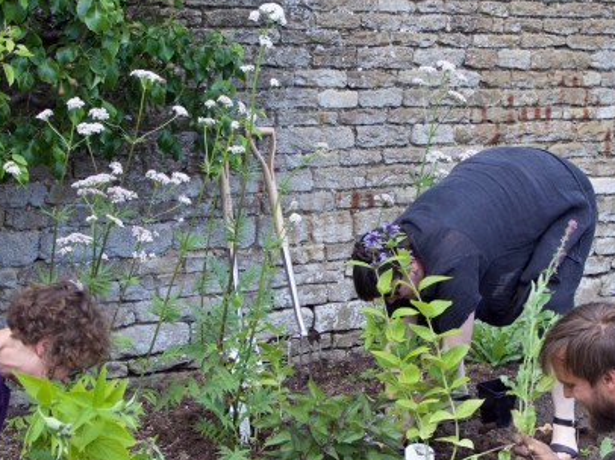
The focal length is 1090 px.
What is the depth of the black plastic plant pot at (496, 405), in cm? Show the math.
Edge pixels: (497, 377), (497, 427)
Actual size ≈ 22.7 cm
Size in pixels = 427 - 377 = 50 px
Distance = focal length · actual size / size in pixels = 1090 · 22.7 / 50 = 494.9 cm
